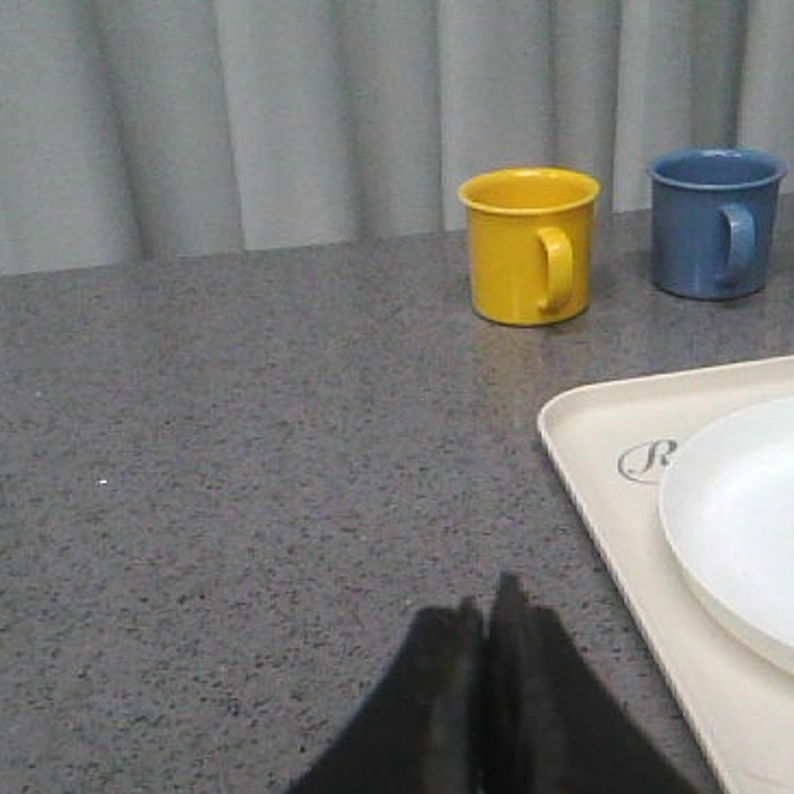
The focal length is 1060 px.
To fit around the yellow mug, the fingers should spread 6.5 cm.
